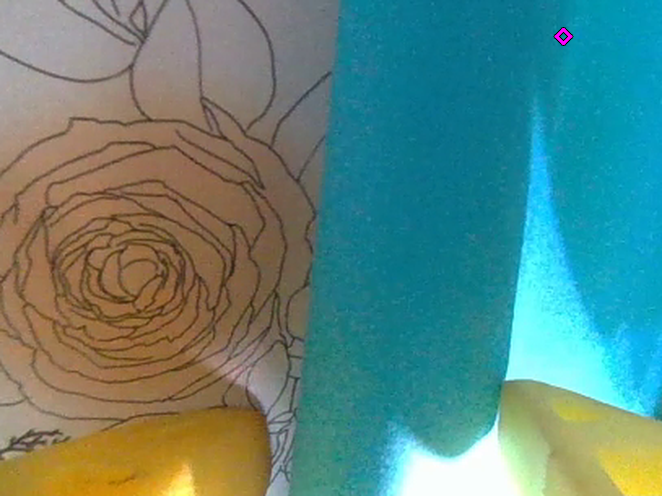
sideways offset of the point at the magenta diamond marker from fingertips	Right: 2.3 cm
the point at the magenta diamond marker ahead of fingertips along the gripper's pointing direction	0.8 cm
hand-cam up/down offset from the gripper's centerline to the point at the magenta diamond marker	Up: 5.4 cm
